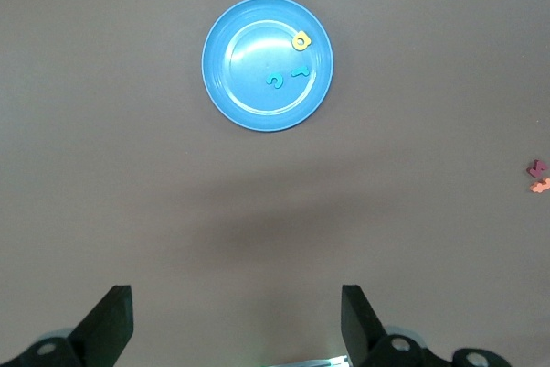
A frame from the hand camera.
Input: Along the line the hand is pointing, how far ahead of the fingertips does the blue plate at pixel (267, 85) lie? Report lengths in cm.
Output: Around 40.2 cm.
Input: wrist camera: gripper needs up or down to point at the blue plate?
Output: Up.
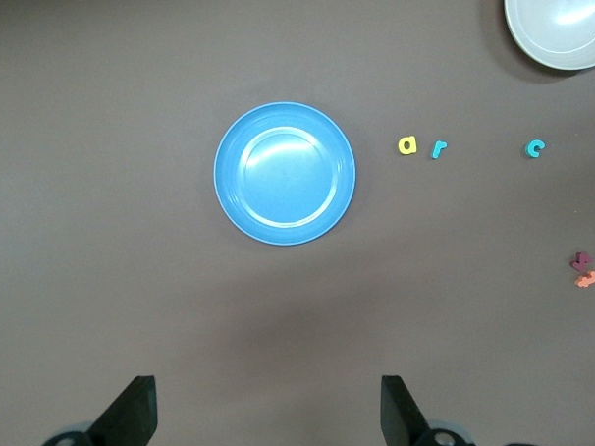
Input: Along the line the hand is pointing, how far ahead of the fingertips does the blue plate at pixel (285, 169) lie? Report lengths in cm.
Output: Around 39.3 cm.
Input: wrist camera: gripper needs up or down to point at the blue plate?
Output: Up.
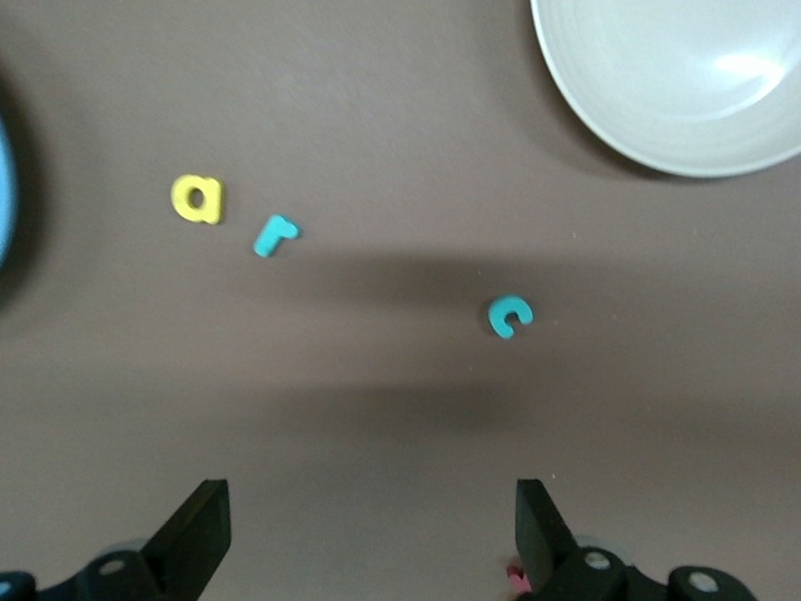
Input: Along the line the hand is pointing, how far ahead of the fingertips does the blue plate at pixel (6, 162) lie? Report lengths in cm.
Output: Around 8.3 cm.
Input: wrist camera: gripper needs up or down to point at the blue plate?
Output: Up.
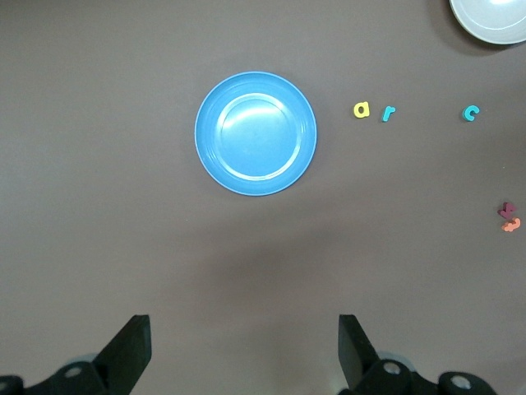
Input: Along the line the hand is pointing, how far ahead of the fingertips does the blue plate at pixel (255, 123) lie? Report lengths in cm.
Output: Around 37.8 cm.
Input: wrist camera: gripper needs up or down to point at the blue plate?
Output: Up.
